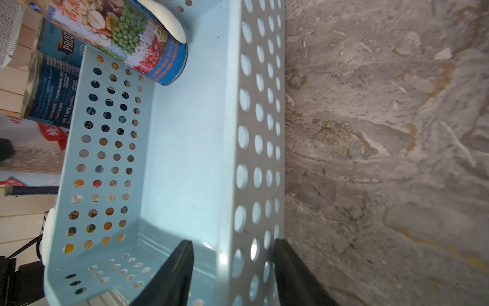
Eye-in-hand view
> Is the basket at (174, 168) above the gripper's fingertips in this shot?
yes
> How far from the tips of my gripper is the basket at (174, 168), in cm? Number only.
13.3
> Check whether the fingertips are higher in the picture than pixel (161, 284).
yes
